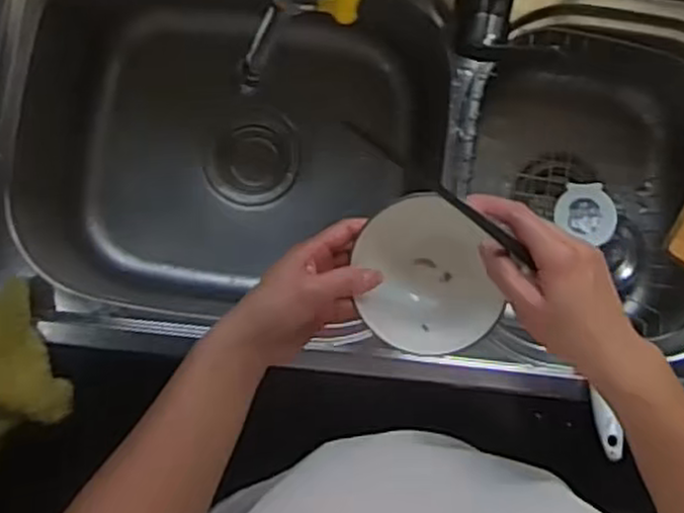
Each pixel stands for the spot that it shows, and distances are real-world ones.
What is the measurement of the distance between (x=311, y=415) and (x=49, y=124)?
1.265ft

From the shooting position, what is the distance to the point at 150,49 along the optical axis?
2.854 feet

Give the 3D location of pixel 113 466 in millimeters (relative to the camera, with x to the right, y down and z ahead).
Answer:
(-144, 132, 512)

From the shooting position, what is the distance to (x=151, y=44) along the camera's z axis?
2.850ft

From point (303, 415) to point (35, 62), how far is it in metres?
0.424

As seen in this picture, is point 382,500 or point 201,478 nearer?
point 382,500

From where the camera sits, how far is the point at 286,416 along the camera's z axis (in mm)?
757

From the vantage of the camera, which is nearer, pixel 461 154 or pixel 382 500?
pixel 382 500

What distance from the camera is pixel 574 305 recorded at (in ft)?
1.583

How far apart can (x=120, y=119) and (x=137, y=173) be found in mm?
64

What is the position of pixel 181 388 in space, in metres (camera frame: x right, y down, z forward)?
(-0.106, 0.086, 0.526)

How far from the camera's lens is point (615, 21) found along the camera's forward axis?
2.452 feet

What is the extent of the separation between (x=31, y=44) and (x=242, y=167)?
372 millimetres

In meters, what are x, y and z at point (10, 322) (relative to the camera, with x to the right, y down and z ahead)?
(-0.270, 0.051, 0.652)

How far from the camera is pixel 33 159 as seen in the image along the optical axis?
742 millimetres

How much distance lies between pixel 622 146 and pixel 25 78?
65.2 cm

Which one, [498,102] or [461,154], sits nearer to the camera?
[461,154]

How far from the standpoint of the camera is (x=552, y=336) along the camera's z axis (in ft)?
1.605

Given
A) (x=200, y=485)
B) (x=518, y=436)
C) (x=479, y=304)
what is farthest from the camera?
(x=518, y=436)

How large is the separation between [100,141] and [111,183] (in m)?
0.050

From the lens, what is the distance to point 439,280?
58.3cm

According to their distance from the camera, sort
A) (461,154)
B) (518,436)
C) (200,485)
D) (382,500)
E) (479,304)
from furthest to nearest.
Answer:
(518,436) > (461,154) > (479,304) > (200,485) > (382,500)

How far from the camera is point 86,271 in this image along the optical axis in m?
0.817
